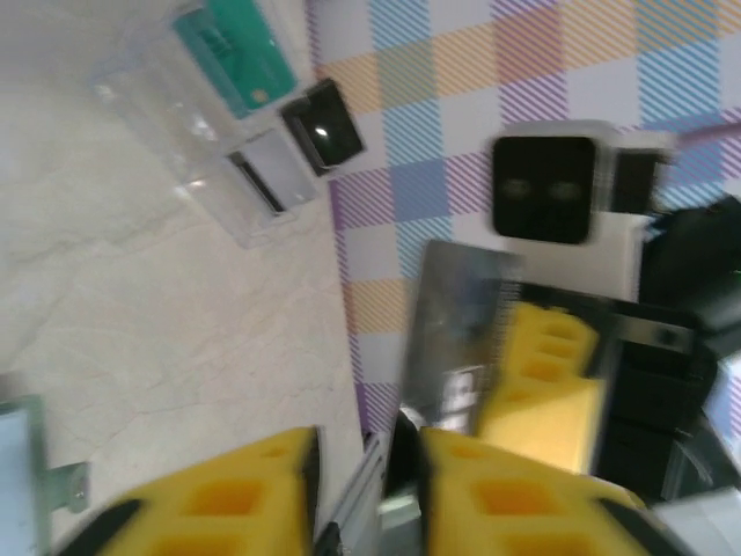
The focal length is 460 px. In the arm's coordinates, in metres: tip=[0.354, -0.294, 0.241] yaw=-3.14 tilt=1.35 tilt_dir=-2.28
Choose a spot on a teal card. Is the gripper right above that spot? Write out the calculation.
Teal card: pixel (237, 52)
Where the gripper would land: left of the picture
Error right in the picture ≈ 0.107 m
Error up in the picture ≈ 0.275 m
Picture right, in the arm's axes = (cos(yaw), sin(yaw)) = (cos(-3.14), sin(-3.14)) = (-1.000, -0.002)
Picture up, in the arm's axes = (-sin(yaw), cos(yaw)) = (0.002, -1.000)
Move = error right × picture right + error up × picture up = 0.107 × (-1.000, -0.002) + 0.275 × (0.002, -1.000) = (-0.106, -0.275) m
New position = tip + move = (0.354, -0.294) + (-0.106, -0.275) = (0.248, -0.569) m
Distance to move = √((-0.106)² + (-0.275)²) = 0.295 m
Lined up (within 0.02 m)? 0.295 ≥ 0.02, so no
